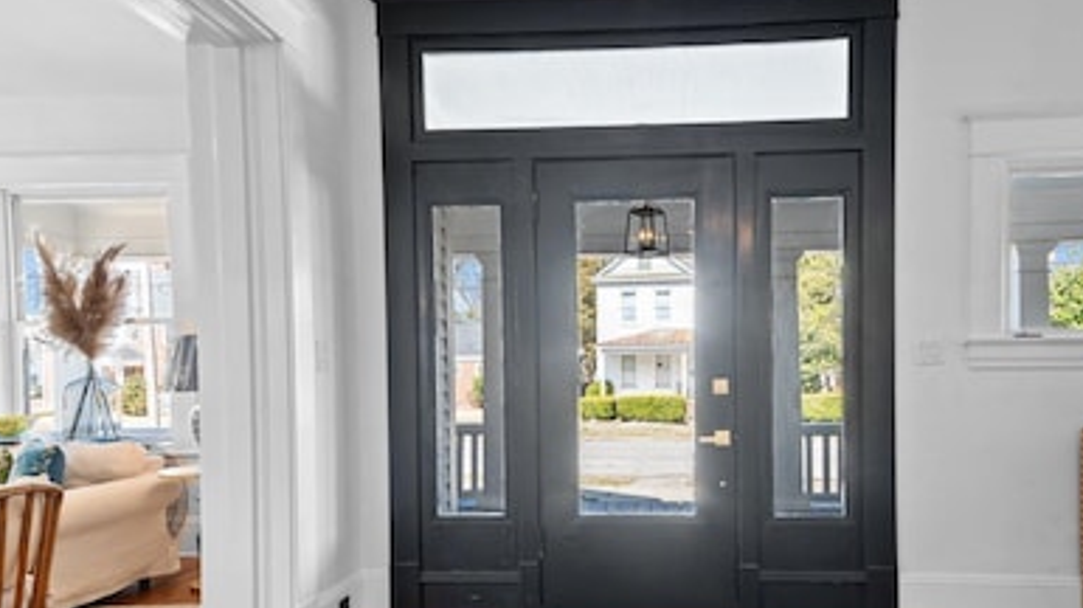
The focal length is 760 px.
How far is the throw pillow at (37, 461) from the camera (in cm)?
362.1
